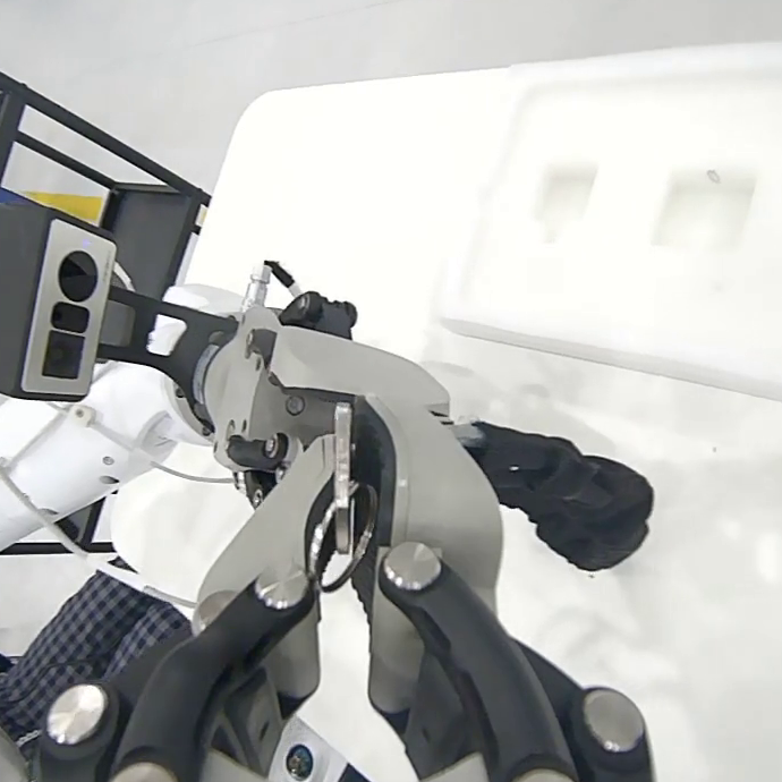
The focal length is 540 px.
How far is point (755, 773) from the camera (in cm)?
29.5
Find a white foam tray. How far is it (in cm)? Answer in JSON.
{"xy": [776, 221], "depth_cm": 30.3}
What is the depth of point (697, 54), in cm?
33.0
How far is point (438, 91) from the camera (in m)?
0.478
